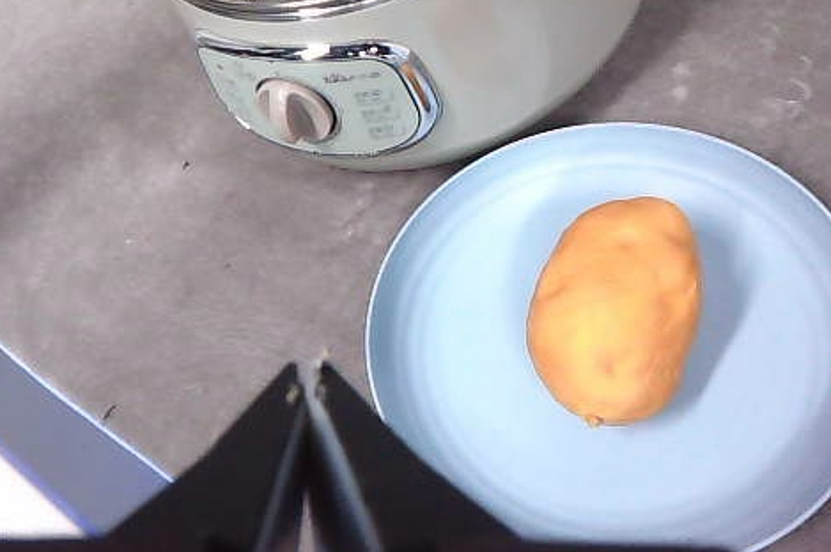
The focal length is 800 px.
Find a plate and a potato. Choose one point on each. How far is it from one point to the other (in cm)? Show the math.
Plate: pixel (472, 340), depth ≈ 37.0 cm
Potato: pixel (613, 308), depth ≈ 29.7 cm
Offset across the image ≈ 4.3 cm
Depth offset = 37.0 − 29.7 = 7.3 cm
Distance = √(offset across the image² + depth offset²) = √(4.3² + 7.3²) = 8.5 cm
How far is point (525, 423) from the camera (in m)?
0.344
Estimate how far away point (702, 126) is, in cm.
38.6
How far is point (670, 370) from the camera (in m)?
0.300
